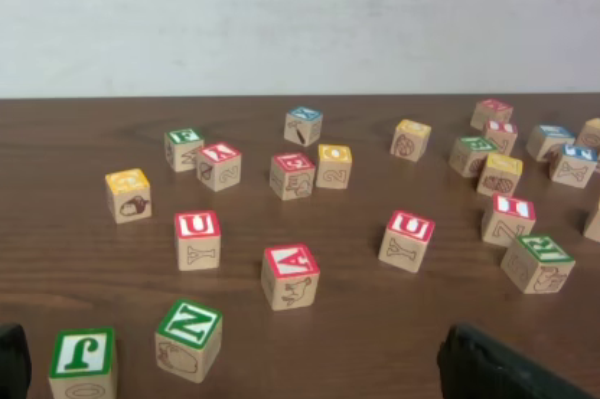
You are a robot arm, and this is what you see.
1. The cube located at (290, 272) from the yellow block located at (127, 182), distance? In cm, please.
15.5
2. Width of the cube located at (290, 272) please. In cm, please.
4.0
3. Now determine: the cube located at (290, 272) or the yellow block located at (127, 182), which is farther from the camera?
yellow block
